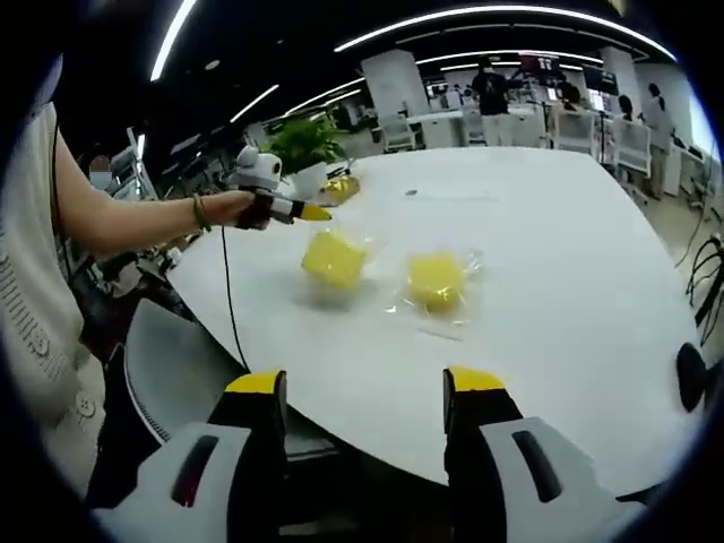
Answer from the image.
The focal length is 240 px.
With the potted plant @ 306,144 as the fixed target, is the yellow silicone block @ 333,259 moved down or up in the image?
Up
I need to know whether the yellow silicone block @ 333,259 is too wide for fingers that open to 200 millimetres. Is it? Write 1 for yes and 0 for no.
0
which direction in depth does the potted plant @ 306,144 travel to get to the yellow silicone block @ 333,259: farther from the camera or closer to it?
Closer
